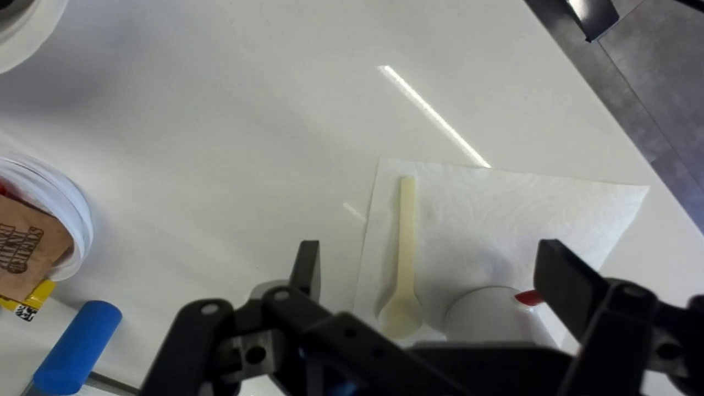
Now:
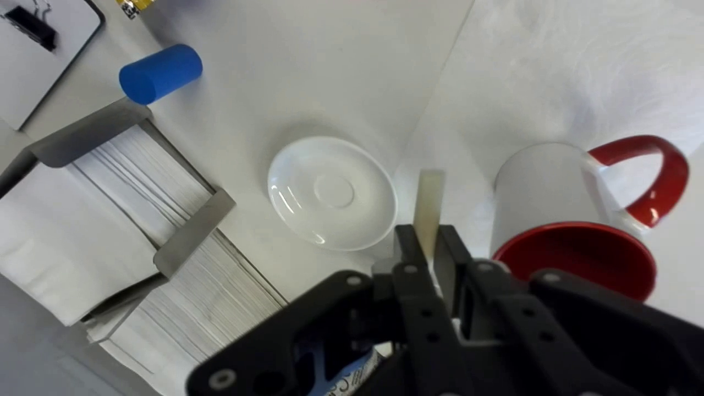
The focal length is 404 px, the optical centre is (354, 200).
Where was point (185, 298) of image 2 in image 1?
out of view
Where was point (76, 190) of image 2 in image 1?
out of view
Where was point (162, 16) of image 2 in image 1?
[64, 285]
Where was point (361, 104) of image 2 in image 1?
hidden
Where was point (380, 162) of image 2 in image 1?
hidden
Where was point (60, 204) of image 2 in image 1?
out of view
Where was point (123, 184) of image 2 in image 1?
out of view
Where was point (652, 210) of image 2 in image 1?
hidden
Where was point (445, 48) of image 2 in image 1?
[357, 246]
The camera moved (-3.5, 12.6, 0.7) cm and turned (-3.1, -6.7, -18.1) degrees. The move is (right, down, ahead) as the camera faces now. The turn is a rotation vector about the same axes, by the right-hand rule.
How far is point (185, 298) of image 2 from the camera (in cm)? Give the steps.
Match in image 1: out of view, so can't triangulate
Depth by eye ≈ 39.6 cm
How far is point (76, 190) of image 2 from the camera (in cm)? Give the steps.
Match in image 1: out of view, so can't triangulate
Depth by eye ≈ 32.4 cm
